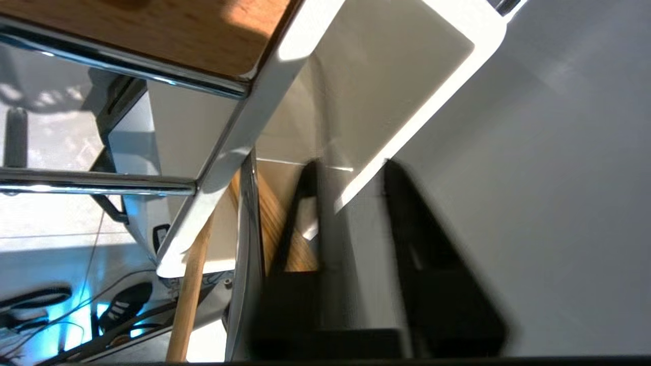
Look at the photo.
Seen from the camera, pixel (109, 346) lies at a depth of 14.7 inches.
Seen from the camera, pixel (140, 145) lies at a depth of 20.8 inches.
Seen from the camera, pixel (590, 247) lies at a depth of 14.1 inches.
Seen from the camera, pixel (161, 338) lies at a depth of 15.1 inches.
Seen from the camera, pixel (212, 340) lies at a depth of 15.2 inches.
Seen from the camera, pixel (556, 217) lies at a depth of 15.0 inches.
